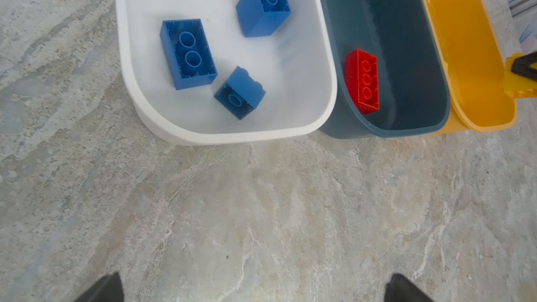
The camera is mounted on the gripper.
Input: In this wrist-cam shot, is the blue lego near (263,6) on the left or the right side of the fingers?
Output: Right
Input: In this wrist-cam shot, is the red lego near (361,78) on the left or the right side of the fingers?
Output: Right
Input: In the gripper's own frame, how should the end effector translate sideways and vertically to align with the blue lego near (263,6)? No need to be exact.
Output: 0.01 meters to the right, then 0.07 meters up
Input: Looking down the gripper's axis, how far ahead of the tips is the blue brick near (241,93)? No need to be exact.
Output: 0.15 meters
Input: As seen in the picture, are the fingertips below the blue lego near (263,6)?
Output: Yes
